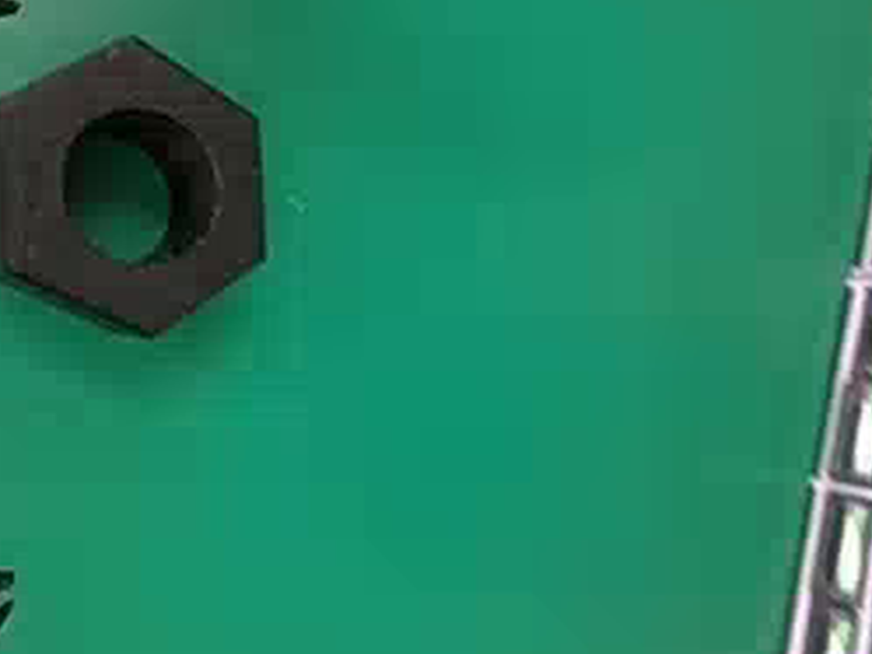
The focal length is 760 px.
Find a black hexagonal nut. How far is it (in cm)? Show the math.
Location: (127, 96)
Edges: (112, 44), (129, 330)
Size in the image = √((129 − 112)² + (330 − 44)²) = 287 px
Actual size ≈ 9.1 cm
Distance from the camera = focal length × actual size ÷ size in the image = 760 × 9.1 ÷ 287 = 24.1 cm
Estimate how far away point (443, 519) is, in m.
0.38
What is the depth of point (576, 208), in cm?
42.7
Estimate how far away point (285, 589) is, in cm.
32.9
